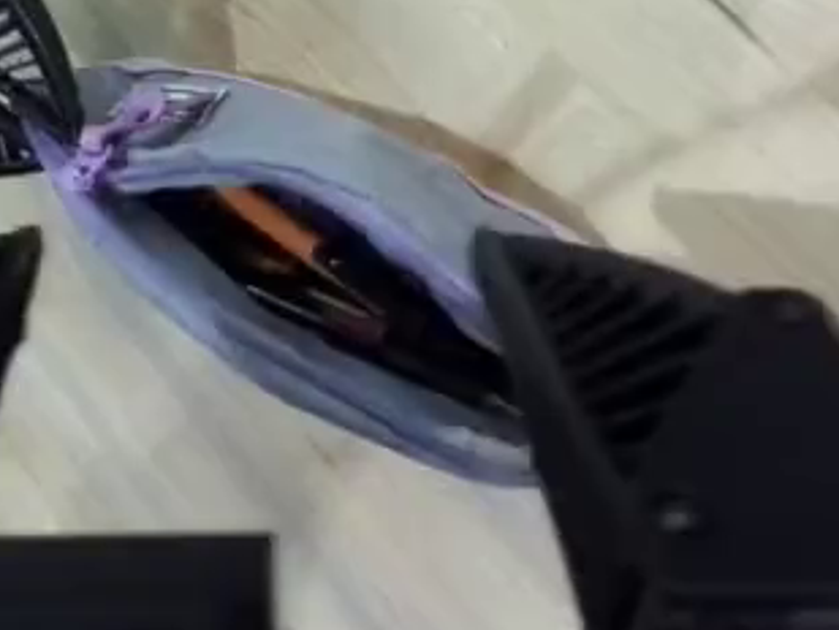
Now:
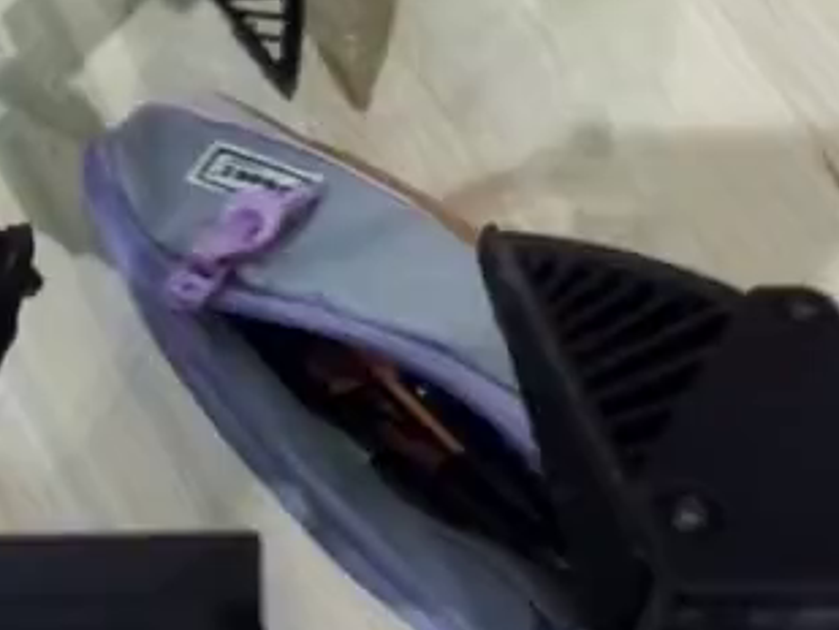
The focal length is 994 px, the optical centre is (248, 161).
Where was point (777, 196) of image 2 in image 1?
[652, 21]
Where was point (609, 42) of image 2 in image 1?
out of view
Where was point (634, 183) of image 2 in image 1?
[517, 44]
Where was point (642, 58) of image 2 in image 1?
out of view
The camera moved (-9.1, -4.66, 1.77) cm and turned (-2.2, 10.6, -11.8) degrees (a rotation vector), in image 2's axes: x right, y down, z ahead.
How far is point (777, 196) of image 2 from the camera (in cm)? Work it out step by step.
In image 1: (652, 21)
Lens distortion: small
Without the rotation = (652, 21) rotated by (2.2, -10.6, 11.8) degrees = (475, 54)
Shift in x = 475 - 777 = -302 px
Pixels from centre = 475 - 248 = 227 px
Depth = (focal length * move right - pixels from centre * move ahead) / shift = (994 * (-9.1) - 227 * 1.77) / (-302) = (-9045.4 - 401.79) / (-302) = -9447.19 / (-302) = 31.3 cm
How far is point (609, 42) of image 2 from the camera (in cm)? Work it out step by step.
In image 1: out of view, so can't triangulate
Depth ≈ 32.7 cm
